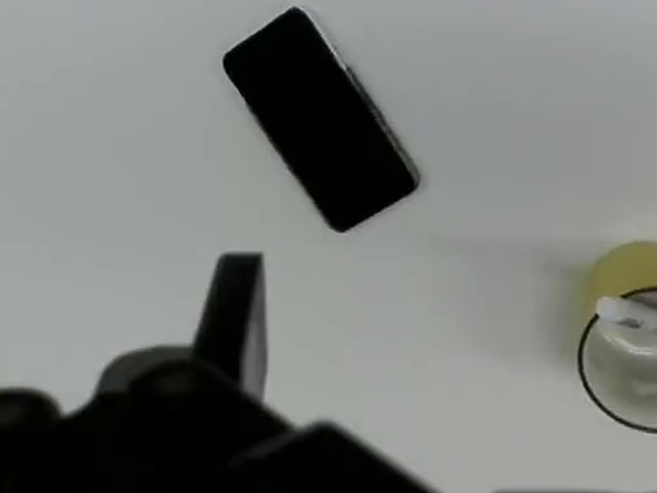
Straight-line distance, the surface at (552, 202) to the marker near (639, 316): 10.8 centimeters.
Straight-line distance, the surface at (403, 307) to the surface at (451, 183): 10.1 centimeters.
The surface at (377, 219) and the surface at (137, 3) sit about 22.2 centimeters from each other.
The surface at (387, 89) and the surface at (158, 167) are 17.9 centimeters apart.
From where the picture was taken, the surface at (377, 219) is about 66.8 centimeters away.
Measured from the camera, the surface at (552, 202) is 63.7 centimeters away.
The range from the camera to the marker near (639, 316) is 56.2 centimeters.
Judging by eye, the surface at (451, 183) is 64.7 centimeters from the camera.
